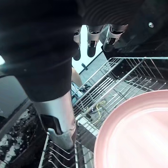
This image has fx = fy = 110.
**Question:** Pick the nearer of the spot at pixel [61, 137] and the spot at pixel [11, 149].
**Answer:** The spot at pixel [61, 137], it seems.

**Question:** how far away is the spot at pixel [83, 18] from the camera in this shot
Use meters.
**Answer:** Estimated at 0.068 metres.

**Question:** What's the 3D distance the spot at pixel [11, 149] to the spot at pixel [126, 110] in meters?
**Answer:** Best guess: 0.295 metres.

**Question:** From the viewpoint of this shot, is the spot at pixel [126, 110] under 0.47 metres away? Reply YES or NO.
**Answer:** YES.

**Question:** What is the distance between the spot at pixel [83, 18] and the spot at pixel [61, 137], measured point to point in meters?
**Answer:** Just about 0.091 metres.

